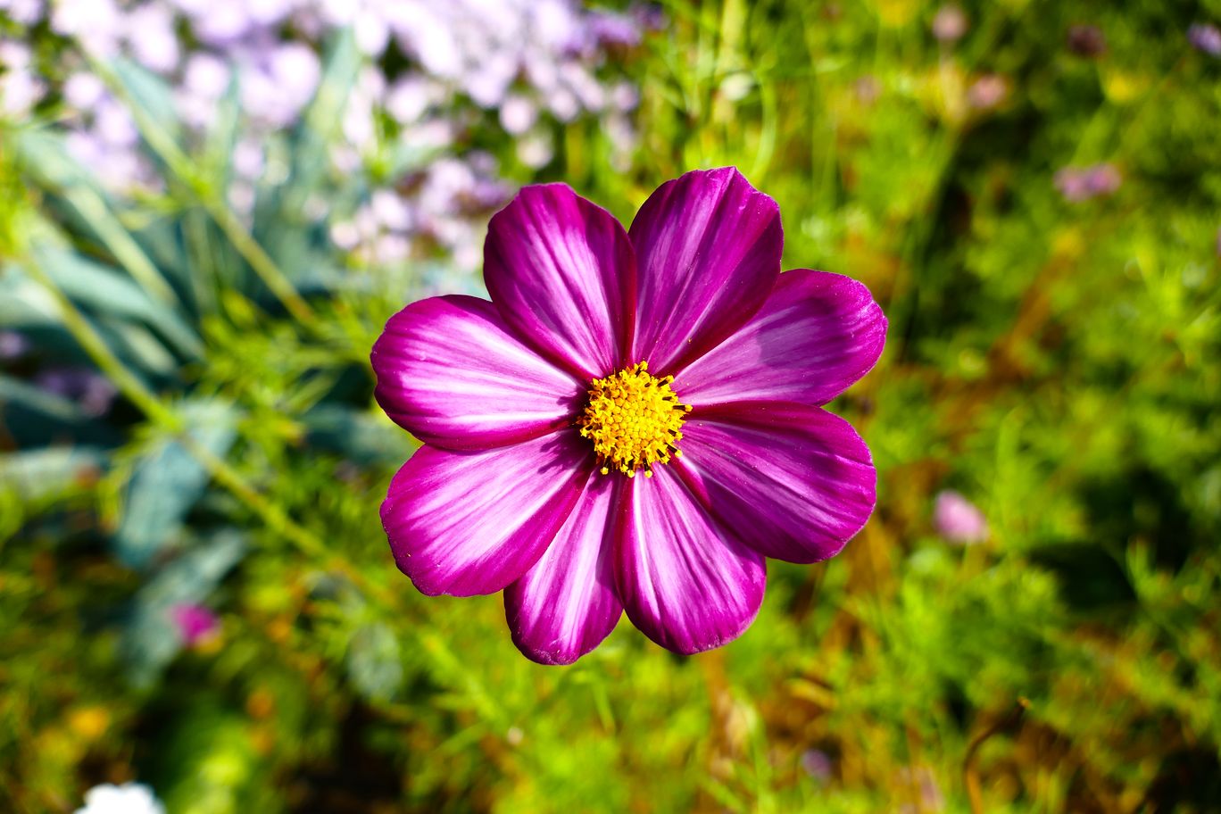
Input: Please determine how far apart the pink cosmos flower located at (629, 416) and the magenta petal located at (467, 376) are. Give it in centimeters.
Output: They're about 2.4 cm apart.
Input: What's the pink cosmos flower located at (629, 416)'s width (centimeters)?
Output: Around 7.6 cm, I'd say.
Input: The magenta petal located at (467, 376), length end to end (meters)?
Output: Somewhere around 0.029 m.
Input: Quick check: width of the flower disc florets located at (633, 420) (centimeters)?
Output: Best guess: 1.5 cm.
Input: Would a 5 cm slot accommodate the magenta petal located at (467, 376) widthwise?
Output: Yes.
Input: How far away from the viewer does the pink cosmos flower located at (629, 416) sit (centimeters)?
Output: 13.0 cm, roughly.
